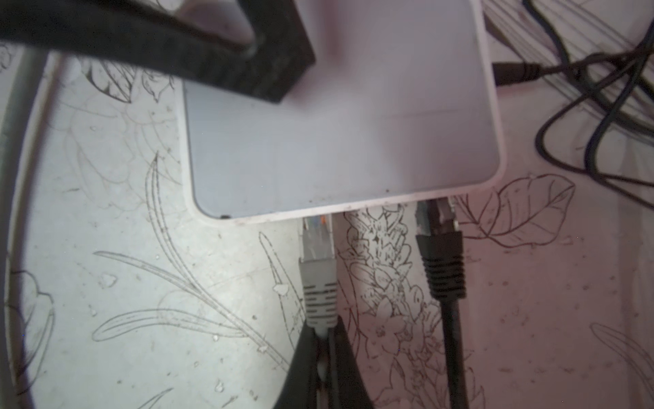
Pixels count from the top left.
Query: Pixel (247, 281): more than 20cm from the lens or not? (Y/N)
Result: N
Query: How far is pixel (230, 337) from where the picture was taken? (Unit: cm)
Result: 9.8cm
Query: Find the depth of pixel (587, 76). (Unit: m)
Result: 0.100m
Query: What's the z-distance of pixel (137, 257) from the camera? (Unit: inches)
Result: 3.9in
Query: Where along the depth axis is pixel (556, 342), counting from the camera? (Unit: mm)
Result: 98mm
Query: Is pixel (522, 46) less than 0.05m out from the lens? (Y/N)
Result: N
